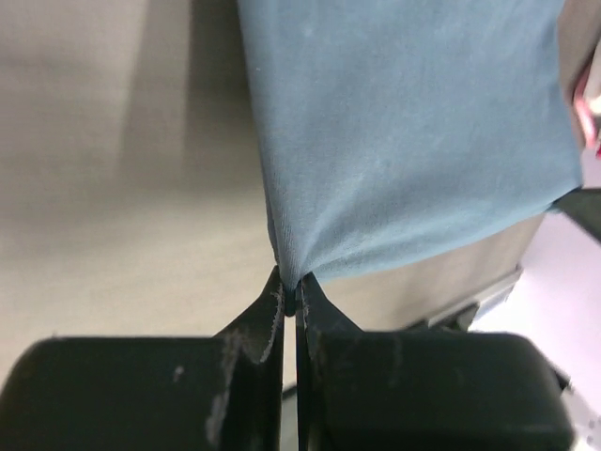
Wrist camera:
Estimate depth: pixel x=552, y=427.
Answer:
1.2 inches
Report the depth difference of pixel x=497, y=160 with respect to pixel x=95, y=76.
Answer:
4.6 inches
farther from camera: pixel x=562, y=146 than pixel x=354, y=183? (Y/N)
Answer:
Y
